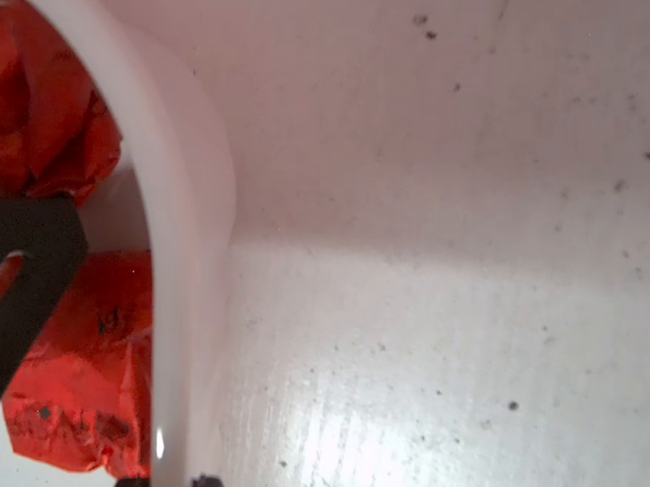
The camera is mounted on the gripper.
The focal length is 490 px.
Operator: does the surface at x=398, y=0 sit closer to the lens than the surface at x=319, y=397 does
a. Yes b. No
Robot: a
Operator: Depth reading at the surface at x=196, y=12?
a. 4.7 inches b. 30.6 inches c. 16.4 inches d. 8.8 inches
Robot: a
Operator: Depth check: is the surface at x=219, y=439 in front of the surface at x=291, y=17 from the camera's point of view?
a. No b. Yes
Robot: a
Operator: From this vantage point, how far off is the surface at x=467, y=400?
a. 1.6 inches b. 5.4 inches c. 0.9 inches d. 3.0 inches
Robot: b
